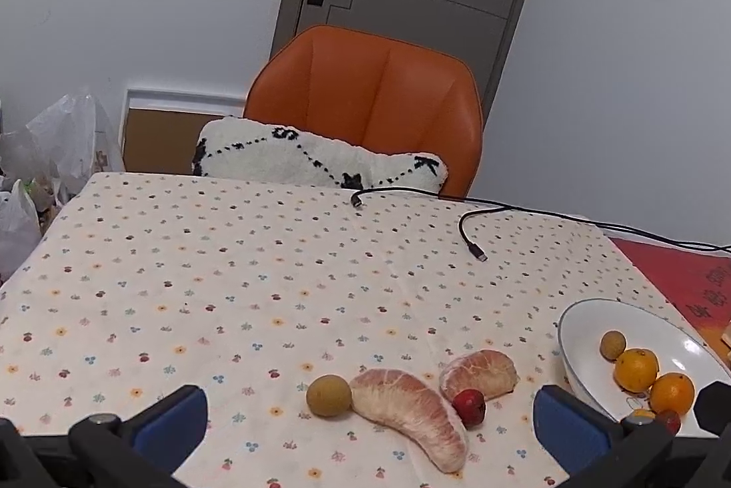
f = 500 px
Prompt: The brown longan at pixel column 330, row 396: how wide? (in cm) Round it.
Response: around 3 centimeters

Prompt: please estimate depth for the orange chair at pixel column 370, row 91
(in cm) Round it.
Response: around 99 centimeters

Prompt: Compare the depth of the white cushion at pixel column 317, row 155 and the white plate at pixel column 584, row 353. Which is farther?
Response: the white cushion

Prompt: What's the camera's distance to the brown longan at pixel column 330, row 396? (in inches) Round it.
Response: around 12 inches

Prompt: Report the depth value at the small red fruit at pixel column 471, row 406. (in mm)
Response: around 318 millimeters

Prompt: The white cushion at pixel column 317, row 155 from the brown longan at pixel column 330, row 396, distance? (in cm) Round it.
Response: around 68 centimeters

